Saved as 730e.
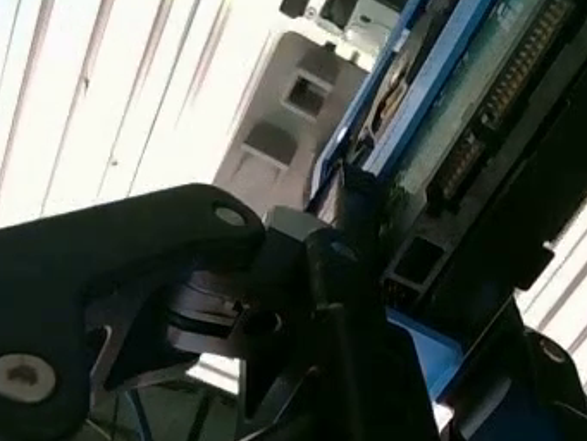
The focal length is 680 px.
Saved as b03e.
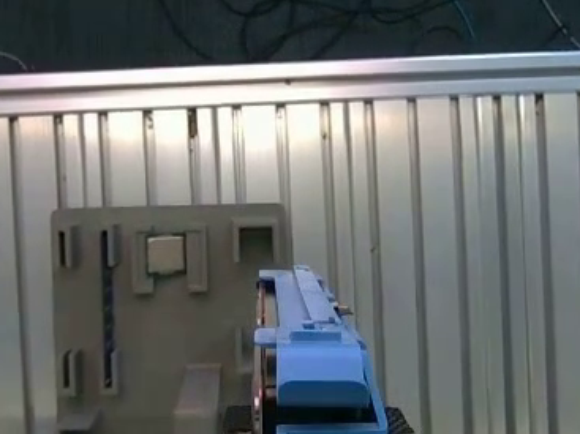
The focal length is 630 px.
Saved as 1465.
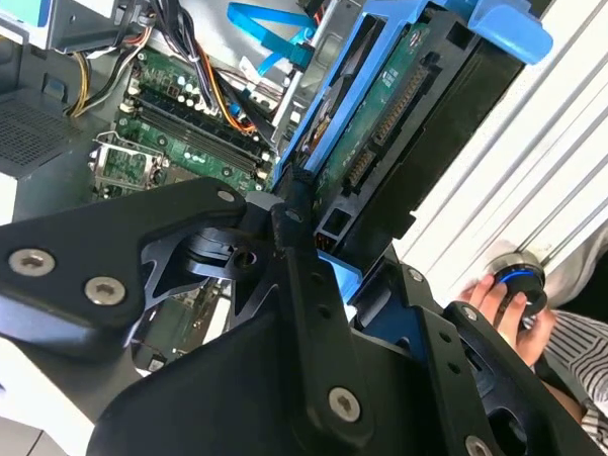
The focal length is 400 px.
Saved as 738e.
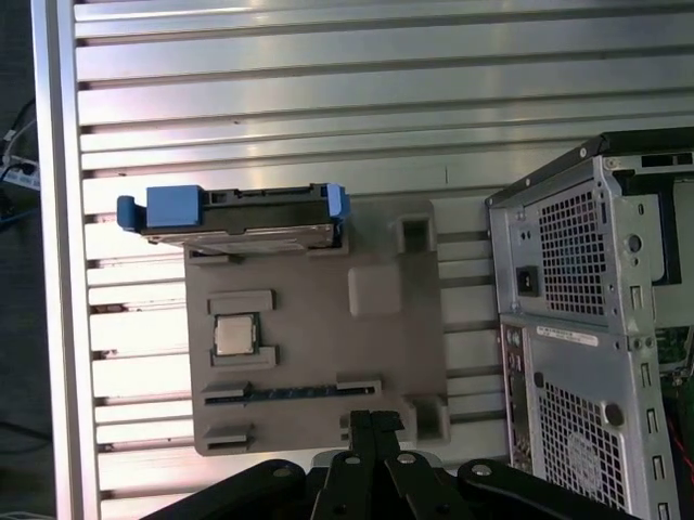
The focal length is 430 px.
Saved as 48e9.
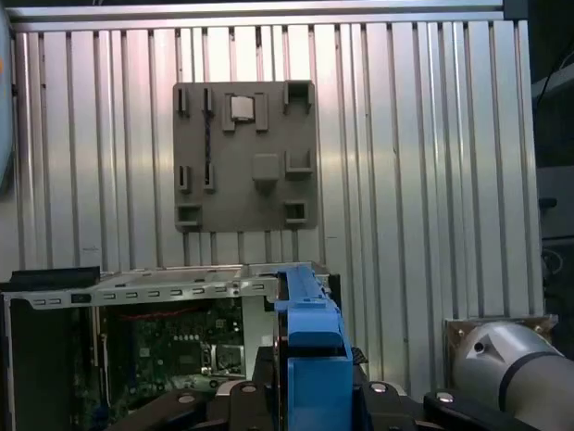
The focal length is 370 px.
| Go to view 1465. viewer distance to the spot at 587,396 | 0.632 m. |
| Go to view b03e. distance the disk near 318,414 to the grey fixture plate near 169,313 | 0.445 m. |
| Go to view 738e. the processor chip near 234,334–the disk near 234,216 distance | 0.161 m. |
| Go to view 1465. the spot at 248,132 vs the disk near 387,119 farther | The spot at 248,132. |
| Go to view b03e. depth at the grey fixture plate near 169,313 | 0.555 m. |
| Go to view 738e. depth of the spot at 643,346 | 0.208 m. |
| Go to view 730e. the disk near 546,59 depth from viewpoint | 0.110 m. |
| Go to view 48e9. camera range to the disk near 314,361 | 0.121 m. |
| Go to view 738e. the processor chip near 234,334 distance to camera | 0.356 m. |
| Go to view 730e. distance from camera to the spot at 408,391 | 0.088 m. |
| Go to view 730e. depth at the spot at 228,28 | 0.524 m. |
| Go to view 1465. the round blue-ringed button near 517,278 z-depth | 0.469 m. |
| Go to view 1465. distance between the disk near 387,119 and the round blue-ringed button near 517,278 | 0.428 m. |
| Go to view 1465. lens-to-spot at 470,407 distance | 0.078 m. |
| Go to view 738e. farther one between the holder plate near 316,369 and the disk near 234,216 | The holder plate. |
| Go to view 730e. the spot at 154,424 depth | 1.800 m. |
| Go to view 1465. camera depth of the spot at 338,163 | 0.139 m. |
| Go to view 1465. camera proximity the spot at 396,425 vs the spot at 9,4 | The spot at 396,425. |
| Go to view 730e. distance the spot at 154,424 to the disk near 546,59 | 1.827 m. |
